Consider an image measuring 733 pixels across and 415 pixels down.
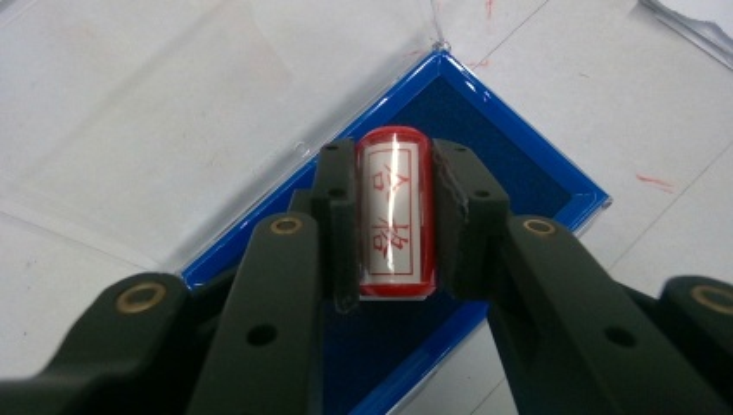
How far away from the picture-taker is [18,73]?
176 millimetres

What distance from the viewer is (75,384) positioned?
42 mm

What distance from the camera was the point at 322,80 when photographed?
163 millimetres

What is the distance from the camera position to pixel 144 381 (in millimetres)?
50

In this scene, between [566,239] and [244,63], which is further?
[244,63]

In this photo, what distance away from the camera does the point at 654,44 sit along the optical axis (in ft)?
0.505

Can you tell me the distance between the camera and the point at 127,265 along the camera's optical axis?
15.3 cm

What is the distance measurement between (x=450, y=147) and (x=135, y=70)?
153mm

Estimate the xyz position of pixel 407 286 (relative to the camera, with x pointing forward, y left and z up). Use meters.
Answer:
(0.098, -0.011, -0.021)

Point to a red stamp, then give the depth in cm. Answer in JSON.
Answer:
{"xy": [395, 211], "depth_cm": 10.1}

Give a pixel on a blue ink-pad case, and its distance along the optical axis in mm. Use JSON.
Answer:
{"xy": [521, 168], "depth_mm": 134}

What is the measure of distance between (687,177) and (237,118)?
0.182 metres

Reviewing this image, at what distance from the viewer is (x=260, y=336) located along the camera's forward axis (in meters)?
0.056

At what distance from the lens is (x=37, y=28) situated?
18.0 centimetres

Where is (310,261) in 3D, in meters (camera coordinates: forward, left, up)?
(0.069, 0.010, -0.010)

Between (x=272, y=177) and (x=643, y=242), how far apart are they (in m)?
0.146

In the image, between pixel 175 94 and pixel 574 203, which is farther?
pixel 175 94

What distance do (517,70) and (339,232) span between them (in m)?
0.119

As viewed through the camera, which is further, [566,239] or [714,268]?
[714,268]
